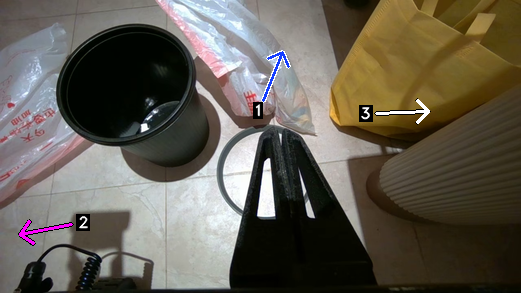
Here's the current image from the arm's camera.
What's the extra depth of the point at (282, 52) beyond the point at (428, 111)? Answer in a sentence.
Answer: The offset in depth of the point at (282, 52) relative to the point at (428, 111) is 17.3cm.
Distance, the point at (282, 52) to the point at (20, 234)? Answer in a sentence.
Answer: In the real scene, the point at (282, 52) and the point at (20, 234) are separated by 81.0cm, point to point.
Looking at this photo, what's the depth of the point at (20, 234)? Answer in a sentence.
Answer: Along the camera's viewing axis, the point at (20, 234) is 64.7cm out.
